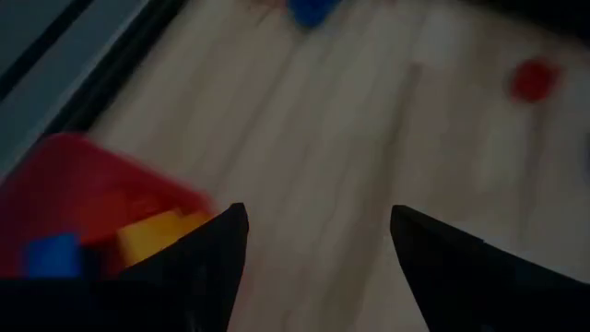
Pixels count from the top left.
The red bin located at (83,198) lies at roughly 8.7 inches from the camera.
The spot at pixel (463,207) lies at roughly 10.5 inches from the camera.
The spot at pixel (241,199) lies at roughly 10.0 inches from the camera.
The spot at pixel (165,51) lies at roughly 11.8 inches from the camera.
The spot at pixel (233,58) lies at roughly 11.9 inches from the camera.
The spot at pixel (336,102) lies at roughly 11.6 inches from the camera.
